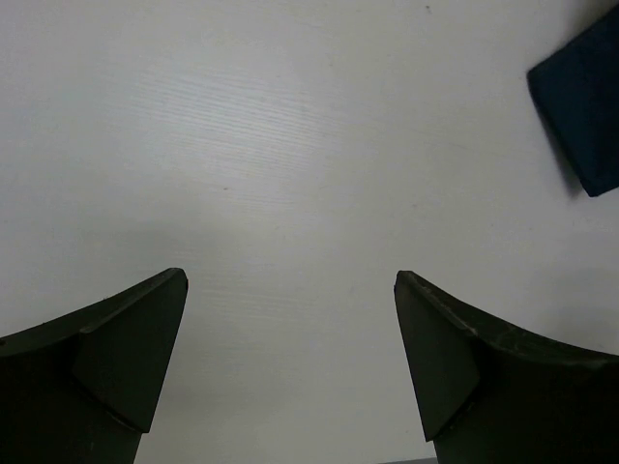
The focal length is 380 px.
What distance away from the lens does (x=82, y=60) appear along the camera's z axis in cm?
31.8

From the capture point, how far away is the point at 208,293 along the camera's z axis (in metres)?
0.364

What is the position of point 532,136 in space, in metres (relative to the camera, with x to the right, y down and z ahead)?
(0.293, -0.126, 0.478)

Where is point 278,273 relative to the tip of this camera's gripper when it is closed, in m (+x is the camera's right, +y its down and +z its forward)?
(-0.019, 0.021, 0.235)

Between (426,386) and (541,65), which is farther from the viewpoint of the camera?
(541,65)

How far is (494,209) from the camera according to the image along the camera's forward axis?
1.532ft

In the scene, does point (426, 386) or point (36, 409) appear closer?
point (36, 409)

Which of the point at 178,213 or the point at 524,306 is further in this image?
the point at 524,306

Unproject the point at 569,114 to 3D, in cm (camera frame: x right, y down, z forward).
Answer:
(32.9, -14.9, 46.3)

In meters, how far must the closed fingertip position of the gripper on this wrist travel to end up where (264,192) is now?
0.235

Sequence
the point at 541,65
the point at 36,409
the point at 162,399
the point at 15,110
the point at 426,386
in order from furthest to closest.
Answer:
the point at 541,65
the point at 162,399
the point at 15,110
the point at 426,386
the point at 36,409

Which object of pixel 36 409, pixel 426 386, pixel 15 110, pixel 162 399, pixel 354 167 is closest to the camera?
pixel 36 409

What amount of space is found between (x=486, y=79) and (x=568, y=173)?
0.178 m

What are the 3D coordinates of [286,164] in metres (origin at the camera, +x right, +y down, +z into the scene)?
(-0.015, -0.071, 0.380)

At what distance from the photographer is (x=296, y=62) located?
0.375 meters

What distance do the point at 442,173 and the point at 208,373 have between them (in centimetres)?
33.5

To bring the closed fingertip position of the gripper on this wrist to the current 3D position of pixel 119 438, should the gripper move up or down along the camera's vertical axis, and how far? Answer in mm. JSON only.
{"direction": "down", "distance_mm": 37}

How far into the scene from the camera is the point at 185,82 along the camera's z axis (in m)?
0.345

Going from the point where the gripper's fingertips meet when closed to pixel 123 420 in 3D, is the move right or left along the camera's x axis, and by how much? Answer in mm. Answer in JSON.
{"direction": "left", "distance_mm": 42}

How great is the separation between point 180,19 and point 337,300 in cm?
31.0

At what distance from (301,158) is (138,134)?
15.3cm

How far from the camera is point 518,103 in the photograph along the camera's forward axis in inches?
18.40

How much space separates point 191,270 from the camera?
1.174ft

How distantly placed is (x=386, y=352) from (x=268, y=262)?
0.575ft

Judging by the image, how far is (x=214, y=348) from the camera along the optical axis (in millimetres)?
370

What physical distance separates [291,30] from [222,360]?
332 millimetres

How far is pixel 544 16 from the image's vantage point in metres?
0.470
